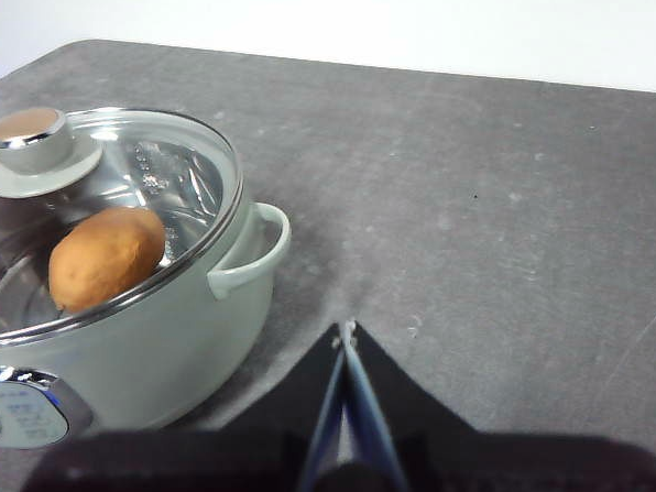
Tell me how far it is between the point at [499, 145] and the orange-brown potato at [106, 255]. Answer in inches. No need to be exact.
18

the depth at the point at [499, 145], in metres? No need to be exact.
0.58

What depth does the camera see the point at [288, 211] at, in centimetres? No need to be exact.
53

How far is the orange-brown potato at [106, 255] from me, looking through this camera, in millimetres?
352

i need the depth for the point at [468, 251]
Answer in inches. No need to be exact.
18

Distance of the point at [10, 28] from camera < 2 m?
Yes.

